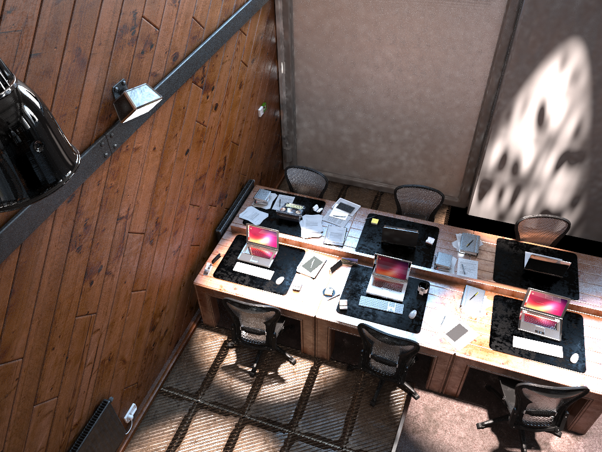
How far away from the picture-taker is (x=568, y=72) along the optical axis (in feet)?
18.0

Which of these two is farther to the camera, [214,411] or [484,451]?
[214,411]

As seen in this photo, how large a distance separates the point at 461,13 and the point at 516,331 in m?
3.45

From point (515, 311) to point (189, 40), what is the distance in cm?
405

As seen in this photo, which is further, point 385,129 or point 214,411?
point 385,129

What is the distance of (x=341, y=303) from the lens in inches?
207

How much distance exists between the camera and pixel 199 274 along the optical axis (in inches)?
222

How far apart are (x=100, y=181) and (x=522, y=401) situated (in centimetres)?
394

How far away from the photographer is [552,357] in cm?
481

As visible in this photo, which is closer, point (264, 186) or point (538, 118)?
point (538, 118)

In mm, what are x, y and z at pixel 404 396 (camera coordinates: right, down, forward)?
(1062, 1752, 5368)

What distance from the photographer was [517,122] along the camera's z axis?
603cm

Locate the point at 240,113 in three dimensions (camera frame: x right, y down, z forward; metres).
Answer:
(-0.70, -1.30, 6.04)

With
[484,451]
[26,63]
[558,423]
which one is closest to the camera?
[26,63]

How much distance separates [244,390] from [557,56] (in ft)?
15.6

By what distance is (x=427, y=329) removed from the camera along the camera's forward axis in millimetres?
5068

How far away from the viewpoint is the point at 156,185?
4639mm

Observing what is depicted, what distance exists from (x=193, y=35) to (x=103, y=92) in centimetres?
131

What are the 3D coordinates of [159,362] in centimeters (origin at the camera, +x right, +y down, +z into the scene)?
(-148, 142, 545)

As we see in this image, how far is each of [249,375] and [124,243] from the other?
2.10 metres

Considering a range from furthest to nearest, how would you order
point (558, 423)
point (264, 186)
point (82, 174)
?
1. point (264, 186)
2. point (558, 423)
3. point (82, 174)

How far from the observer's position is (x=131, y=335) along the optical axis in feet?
15.7

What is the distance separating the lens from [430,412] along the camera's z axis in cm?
523
